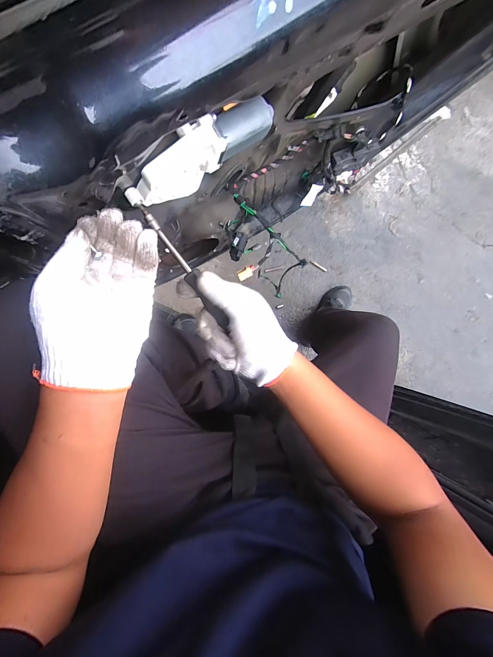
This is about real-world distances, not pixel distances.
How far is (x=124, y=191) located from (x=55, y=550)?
1.205ft

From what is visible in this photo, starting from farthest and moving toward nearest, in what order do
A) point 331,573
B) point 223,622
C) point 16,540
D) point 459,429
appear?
point 459,429, point 331,573, point 16,540, point 223,622

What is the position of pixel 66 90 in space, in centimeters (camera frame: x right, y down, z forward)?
(-10.6, -14.1, 17.3)

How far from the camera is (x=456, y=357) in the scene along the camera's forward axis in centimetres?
123.6

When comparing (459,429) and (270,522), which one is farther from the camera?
(459,429)

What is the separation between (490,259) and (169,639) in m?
1.552

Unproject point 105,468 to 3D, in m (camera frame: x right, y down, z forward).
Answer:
(-0.139, 0.139, 0.290)

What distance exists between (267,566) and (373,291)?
43.35 inches

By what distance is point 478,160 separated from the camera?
3.855ft

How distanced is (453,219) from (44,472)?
58.97 inches

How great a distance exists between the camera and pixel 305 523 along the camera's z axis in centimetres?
37.4

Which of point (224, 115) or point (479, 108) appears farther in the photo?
point (479, 108)

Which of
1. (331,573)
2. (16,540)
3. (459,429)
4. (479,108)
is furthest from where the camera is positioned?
(479,108)

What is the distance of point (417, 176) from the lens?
116.7cm

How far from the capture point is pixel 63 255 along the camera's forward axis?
0.249 meters

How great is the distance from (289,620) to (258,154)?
544 millimetres

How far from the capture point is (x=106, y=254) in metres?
0.284

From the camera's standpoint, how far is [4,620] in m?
0.233

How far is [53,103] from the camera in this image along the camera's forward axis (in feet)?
0.577

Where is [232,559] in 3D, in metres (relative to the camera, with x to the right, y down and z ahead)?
(-0.014, 0.232, 0.295)

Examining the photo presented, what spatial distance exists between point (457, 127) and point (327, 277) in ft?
2.505

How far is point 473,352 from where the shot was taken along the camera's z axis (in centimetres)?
123.1

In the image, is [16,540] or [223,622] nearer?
[223,622]
